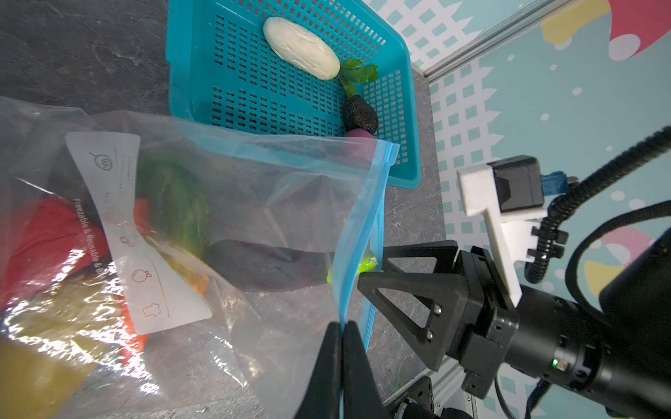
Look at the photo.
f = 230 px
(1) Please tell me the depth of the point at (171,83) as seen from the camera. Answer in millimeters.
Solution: The camera is 182mm from the point at (171,83).
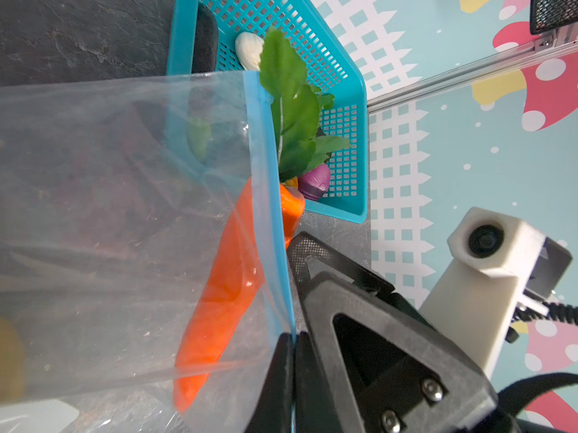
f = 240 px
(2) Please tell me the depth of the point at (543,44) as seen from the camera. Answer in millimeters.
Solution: The camera is 523mm from the point at (543,44).
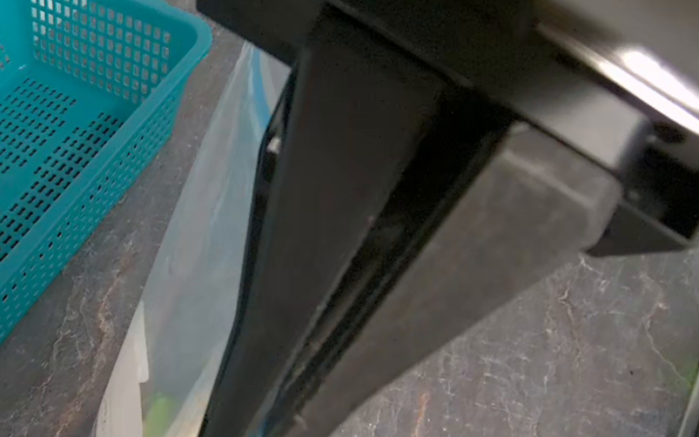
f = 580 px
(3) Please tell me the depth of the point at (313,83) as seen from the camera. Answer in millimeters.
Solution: The camera is 92mm from the point at (313,83).
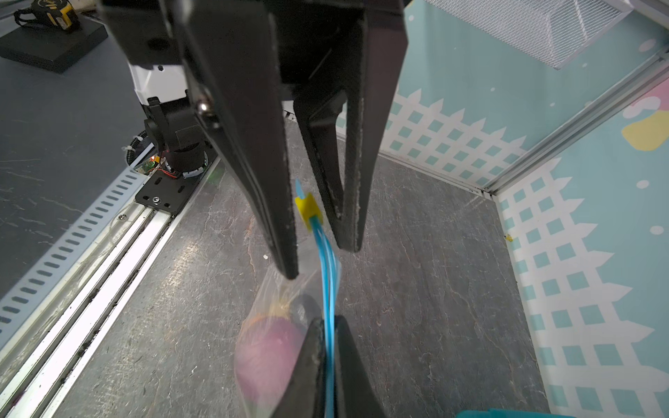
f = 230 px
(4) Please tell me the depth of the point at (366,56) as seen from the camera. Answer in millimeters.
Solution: The camera is 77mm from the point at (366,56).
